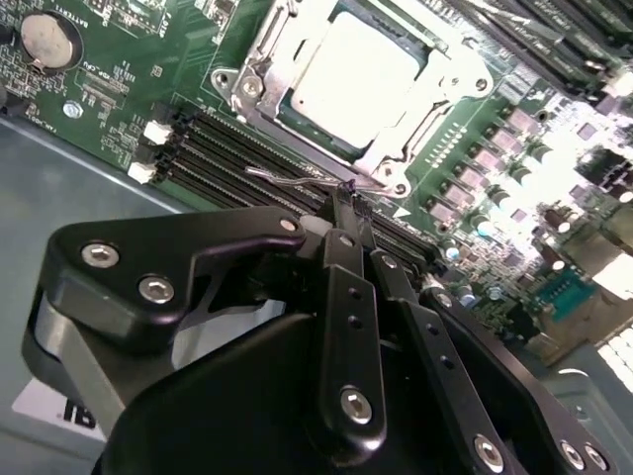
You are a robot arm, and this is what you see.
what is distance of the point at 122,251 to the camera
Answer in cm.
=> 7.5
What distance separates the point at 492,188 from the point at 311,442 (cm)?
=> 16.1
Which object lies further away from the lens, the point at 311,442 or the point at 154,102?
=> point at 154,102
